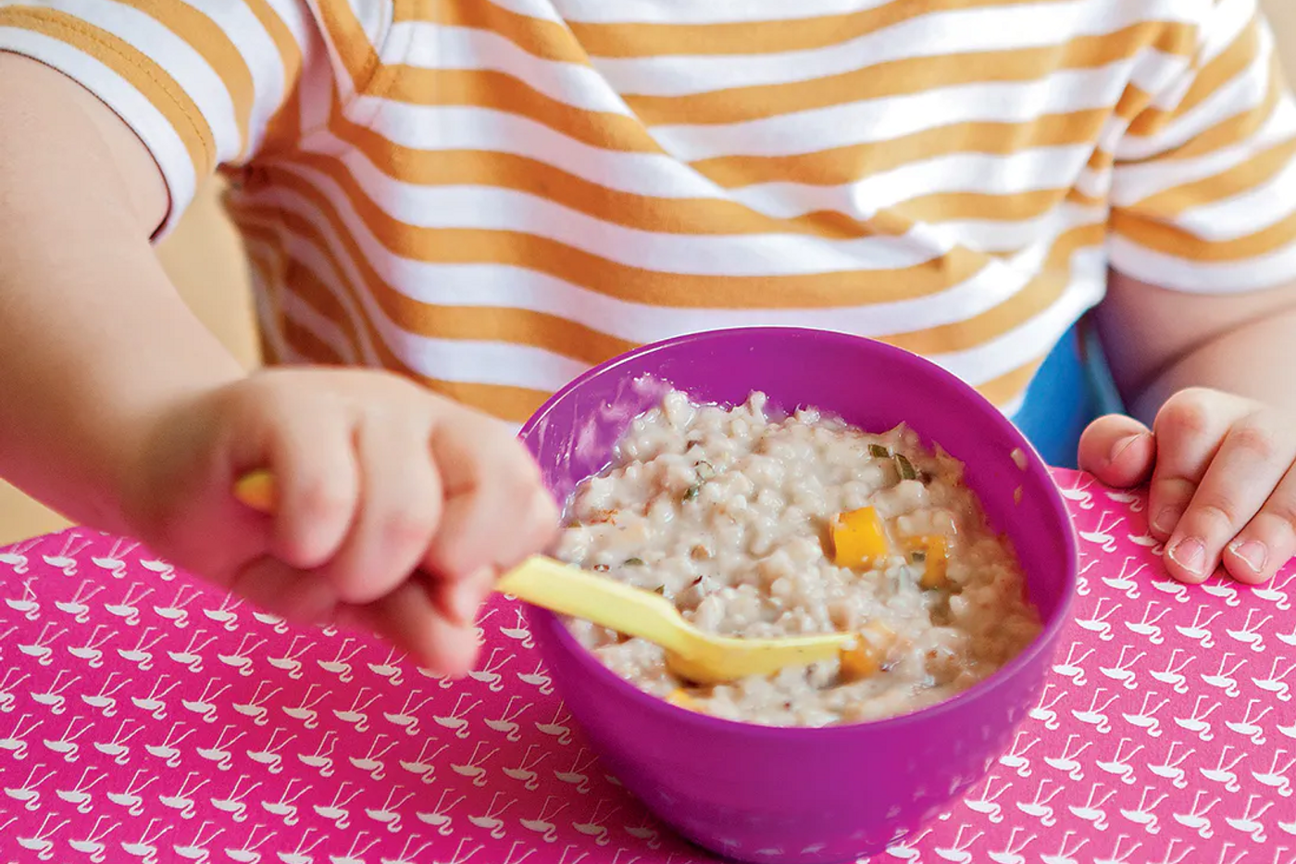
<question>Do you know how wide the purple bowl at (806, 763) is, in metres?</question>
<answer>about 0.113 m</answer>
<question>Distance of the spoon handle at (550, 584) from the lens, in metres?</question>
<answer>about 0.389 m</answer>
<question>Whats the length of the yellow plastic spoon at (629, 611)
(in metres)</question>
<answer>about 0.135 m</answer>
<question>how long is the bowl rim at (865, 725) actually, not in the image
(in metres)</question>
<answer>about 0.117 m</answer>
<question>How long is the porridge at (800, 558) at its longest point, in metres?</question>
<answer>about 0.112 m</answer>
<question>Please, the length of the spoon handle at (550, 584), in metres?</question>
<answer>about 0.098 m</answer>
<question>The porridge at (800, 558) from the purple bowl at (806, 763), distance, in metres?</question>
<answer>about 0.071 m</answer>
